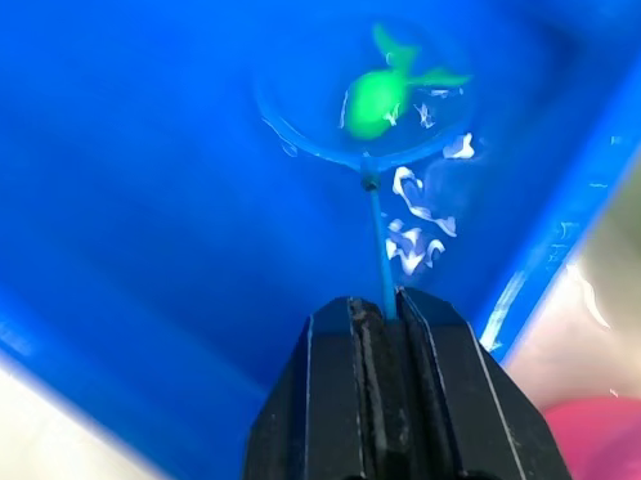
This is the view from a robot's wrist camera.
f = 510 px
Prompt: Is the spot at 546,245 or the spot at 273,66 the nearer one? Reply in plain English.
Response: That would be the spot at 546,245.

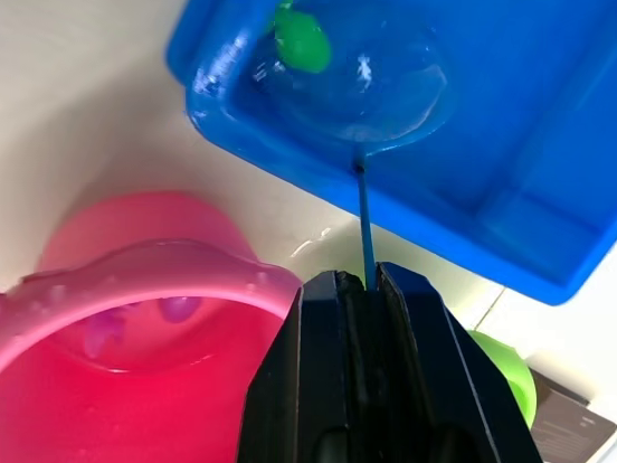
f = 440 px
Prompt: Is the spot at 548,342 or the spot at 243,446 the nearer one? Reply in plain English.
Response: That would be the spot at 243,446.

